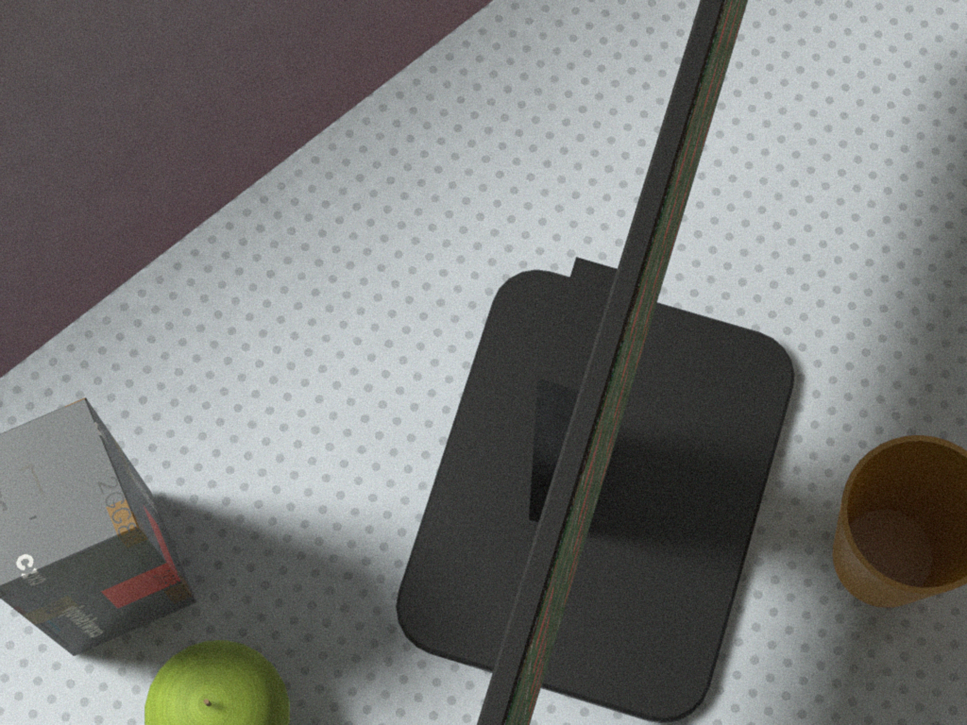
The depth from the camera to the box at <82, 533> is 0.939 meters.
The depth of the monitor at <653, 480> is 1.129 meters.
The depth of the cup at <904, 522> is 1.127 meters.
